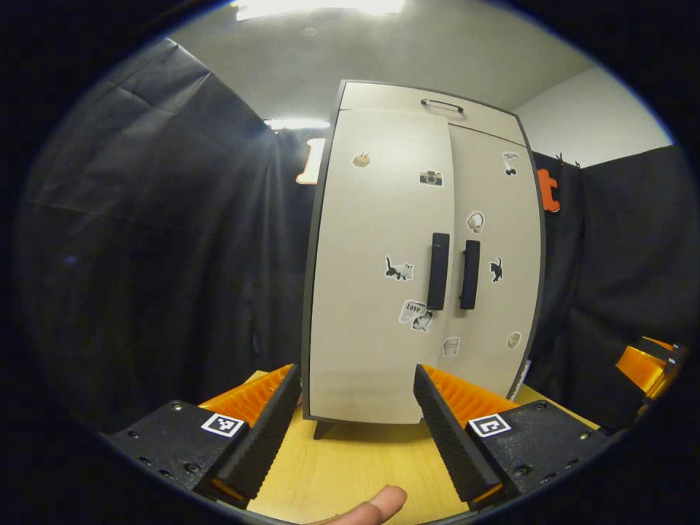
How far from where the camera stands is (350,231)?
0.277 meters

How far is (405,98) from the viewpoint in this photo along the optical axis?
282 millimetres

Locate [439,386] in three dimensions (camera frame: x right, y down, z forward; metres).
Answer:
(0.048, 0.076, 0.102)

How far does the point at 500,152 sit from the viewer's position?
11.00 inches

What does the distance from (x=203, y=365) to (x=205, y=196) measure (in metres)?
0.649

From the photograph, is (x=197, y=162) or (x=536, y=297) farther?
(x=197, y=162)

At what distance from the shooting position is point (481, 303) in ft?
0.919

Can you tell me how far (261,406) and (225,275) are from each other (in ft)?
2.284

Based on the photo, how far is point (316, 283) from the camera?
276 millimetres

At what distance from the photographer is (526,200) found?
27.7 centimetres

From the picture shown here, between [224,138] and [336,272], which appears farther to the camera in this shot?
[224,138]

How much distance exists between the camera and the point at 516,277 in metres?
0.278

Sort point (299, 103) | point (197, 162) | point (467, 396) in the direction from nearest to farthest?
point (467, 396)
point (197, 162)
point (299, 103)

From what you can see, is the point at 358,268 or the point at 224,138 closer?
the point at 358,268

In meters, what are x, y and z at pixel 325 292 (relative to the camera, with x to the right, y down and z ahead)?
(-0.029, 0.040, 0.275)

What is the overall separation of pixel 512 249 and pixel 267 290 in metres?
0.702

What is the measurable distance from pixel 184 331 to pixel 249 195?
1.839 ft

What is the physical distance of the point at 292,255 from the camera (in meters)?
0.761

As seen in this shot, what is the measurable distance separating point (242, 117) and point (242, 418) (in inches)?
41.08

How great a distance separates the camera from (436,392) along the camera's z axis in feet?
0.314

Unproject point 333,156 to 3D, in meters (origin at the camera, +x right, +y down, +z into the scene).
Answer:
(-0.023, -0.160, 0.279)

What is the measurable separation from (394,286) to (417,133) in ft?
0.806

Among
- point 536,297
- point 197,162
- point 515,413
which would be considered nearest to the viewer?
point 515,413
